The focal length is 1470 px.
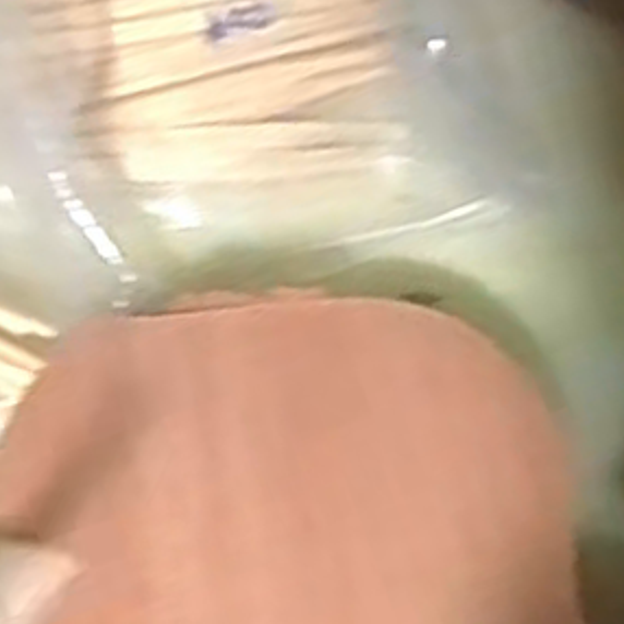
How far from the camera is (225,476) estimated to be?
0.505 m

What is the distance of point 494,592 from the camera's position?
48.4 cm

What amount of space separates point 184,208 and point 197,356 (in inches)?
4.32

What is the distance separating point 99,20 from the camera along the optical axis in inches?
25.40

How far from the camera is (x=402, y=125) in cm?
62.2

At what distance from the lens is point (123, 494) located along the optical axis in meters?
0.499

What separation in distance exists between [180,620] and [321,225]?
19.4 centimetres

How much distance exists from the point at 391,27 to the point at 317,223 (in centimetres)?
9.4

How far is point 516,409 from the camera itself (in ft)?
1.704

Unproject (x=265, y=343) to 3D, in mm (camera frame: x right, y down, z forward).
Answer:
(-17, 11, 526)

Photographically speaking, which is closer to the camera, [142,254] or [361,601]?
[361,601]

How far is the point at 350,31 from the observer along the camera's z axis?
0.634 m

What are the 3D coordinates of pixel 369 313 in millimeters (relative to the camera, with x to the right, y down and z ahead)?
(21, 0, 534)

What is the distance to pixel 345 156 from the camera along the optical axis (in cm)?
62.0

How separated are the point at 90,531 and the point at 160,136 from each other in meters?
0.197

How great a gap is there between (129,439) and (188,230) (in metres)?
0.129

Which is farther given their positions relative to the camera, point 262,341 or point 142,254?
point 142,254

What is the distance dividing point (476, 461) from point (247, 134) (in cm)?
19.3

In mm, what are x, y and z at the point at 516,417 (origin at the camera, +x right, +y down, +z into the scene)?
(70, 36, 516)

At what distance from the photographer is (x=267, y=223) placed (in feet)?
2.014

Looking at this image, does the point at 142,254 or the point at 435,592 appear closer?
the point at 435,592
